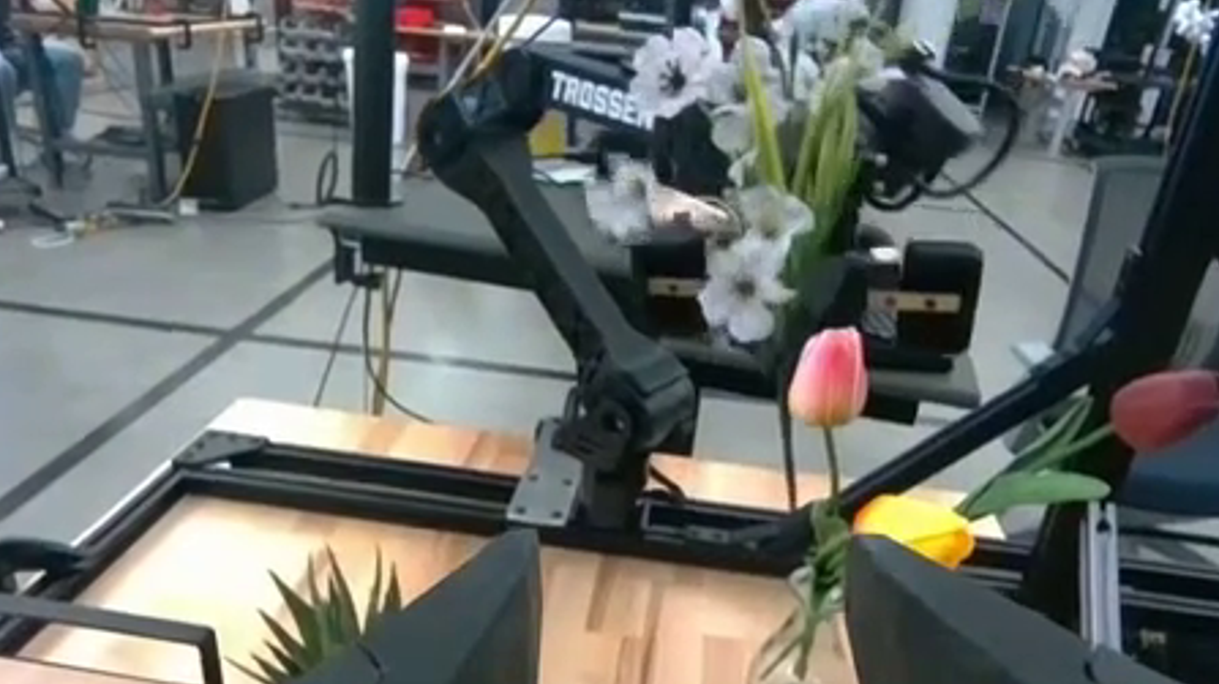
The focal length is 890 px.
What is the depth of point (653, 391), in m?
0.668
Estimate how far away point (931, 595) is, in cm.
8.6
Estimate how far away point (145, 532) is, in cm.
71.0
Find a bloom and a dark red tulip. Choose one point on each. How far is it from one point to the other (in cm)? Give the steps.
Bloom: pixel (830, 382), depth ≈ 43.2 cm
Dark red tulip: pixel (1168, 404), depth ≈ 39.2 cm
Gap across the image ≈ 14.2 cm
Depth gap = 43.2 − 39.2 = 4.0 cm
Total distance = √(gap across the image² + depth gap²) = √(14.2² + 4.0²) = 14.8 cm
